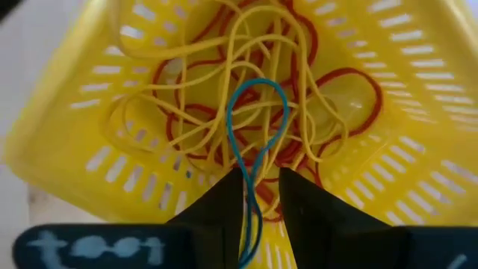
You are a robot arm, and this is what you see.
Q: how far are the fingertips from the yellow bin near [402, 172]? Close to 0.075 m.
